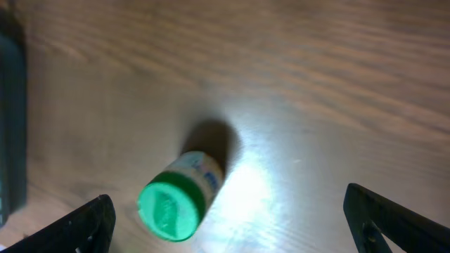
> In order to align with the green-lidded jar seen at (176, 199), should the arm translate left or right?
Left.
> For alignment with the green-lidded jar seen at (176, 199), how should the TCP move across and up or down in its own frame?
43 mm left, 78 mm down.
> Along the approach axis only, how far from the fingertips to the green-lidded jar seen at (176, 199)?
90 mm.
